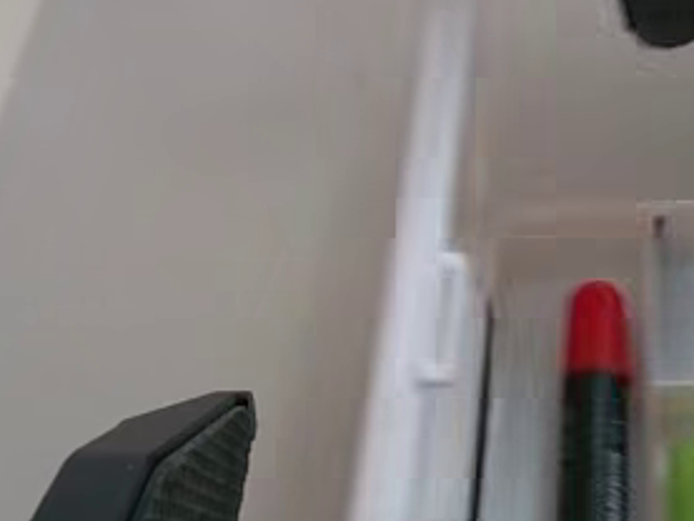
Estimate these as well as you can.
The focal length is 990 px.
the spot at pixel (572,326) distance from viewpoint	0.25 m
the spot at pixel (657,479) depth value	0.23 m
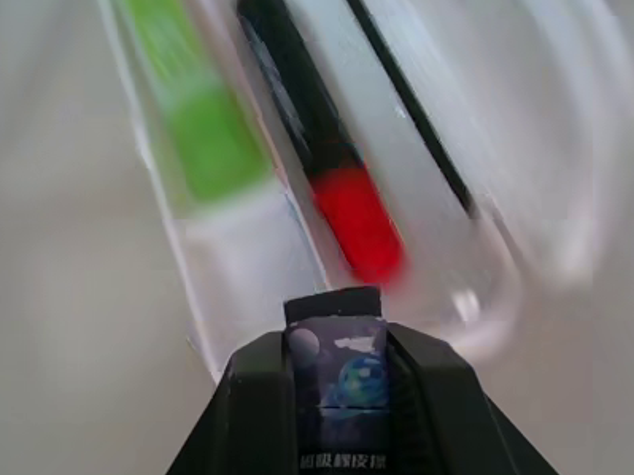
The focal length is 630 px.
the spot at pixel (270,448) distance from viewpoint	0.06 m
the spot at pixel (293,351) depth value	0.09 m
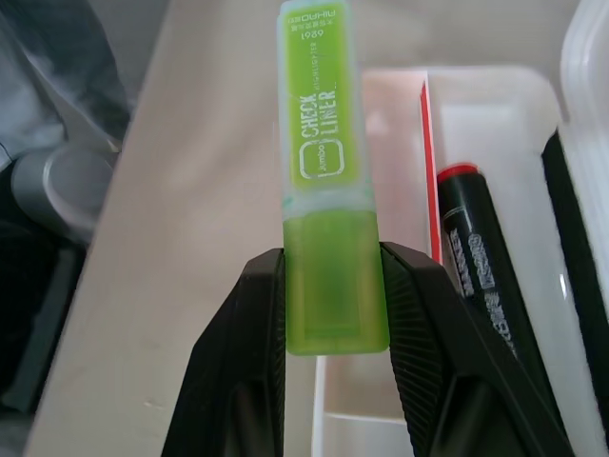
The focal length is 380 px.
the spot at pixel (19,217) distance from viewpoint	0.31 m
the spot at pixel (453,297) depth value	0.07 m
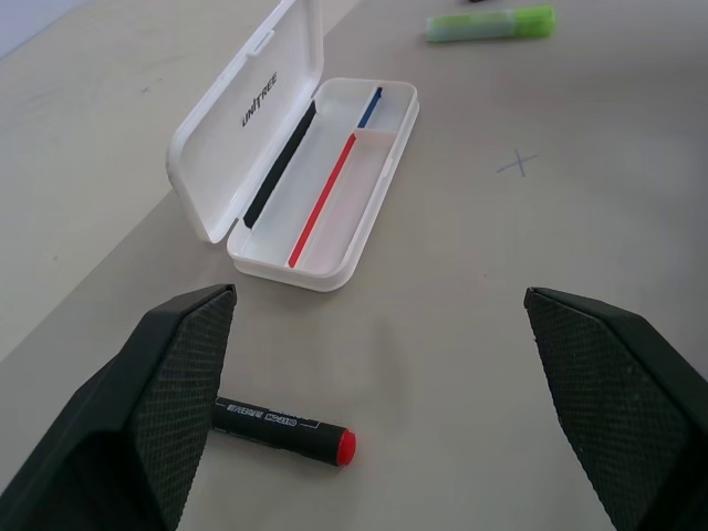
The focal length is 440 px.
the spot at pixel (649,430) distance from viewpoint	0.06 m
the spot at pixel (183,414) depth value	0.07 m
